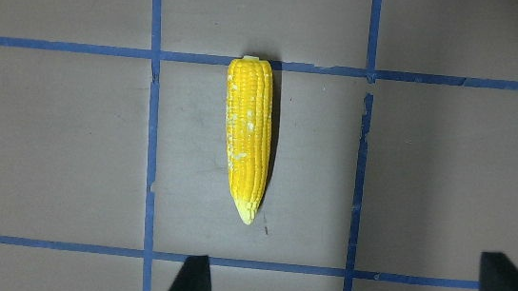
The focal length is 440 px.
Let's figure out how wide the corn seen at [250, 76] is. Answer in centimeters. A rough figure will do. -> 5 centimeters.
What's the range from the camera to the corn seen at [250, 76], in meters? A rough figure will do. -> 0.46 meters.
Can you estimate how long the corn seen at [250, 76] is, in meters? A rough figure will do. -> 0.19 meters.
